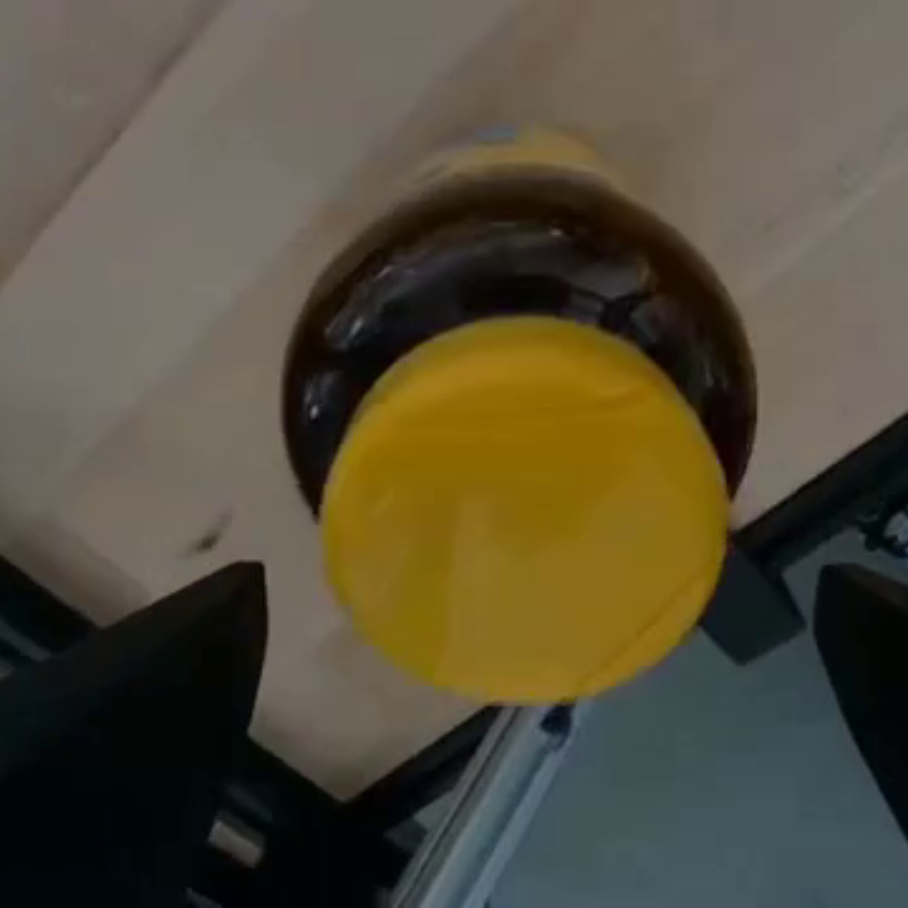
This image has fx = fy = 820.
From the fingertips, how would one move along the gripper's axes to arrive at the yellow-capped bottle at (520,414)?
Approximately 0.006 meters left, 0.030 meters up and 0.012 meters back.
